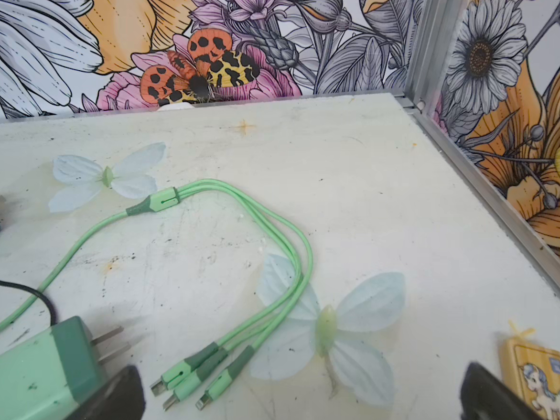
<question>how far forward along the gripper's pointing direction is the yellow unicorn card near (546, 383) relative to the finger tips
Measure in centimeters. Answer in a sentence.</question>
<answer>Along the gripper's pointing direction, the yellow unicorn card near (546, 383) lies ahead of the fingertips by 4.9 centimeters.</answer>
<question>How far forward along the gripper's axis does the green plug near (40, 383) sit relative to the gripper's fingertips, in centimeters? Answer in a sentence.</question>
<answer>The green plug near (40, 383) lies ahead of the gripper tips, along the gripper axis, by 4.0 centimeters.</answer>
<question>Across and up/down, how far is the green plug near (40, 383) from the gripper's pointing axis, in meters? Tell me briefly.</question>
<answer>You'd move 0.124 meters left and 0.055 meters down.</answer>
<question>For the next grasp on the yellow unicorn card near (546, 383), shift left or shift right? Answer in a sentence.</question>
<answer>In the photo, the yellow unicorn card near (546, 383) is found to the right of the gripper.</answer>
